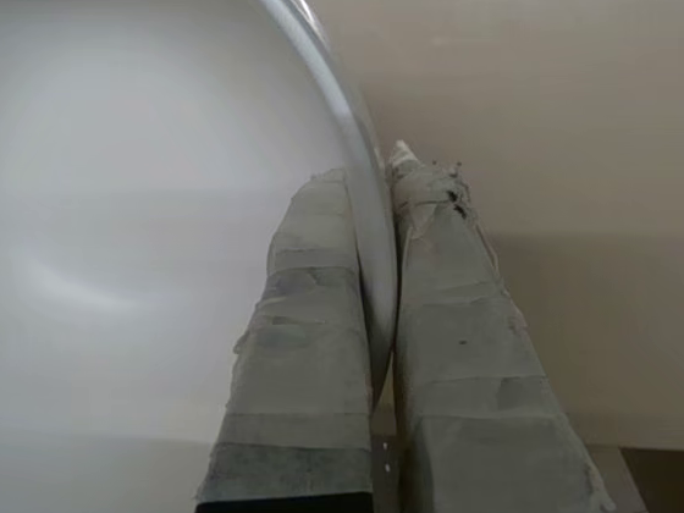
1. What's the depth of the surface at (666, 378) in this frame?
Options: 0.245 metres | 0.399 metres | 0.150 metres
0.245 metres
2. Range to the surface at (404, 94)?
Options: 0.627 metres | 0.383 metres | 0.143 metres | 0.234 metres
0.234 metres
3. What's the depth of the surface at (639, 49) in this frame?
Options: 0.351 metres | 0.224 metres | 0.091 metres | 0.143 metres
0.224 metres
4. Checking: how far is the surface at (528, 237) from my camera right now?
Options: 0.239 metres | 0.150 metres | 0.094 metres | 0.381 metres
0.239 metres
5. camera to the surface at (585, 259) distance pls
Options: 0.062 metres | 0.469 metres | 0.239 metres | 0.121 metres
0.239 metres
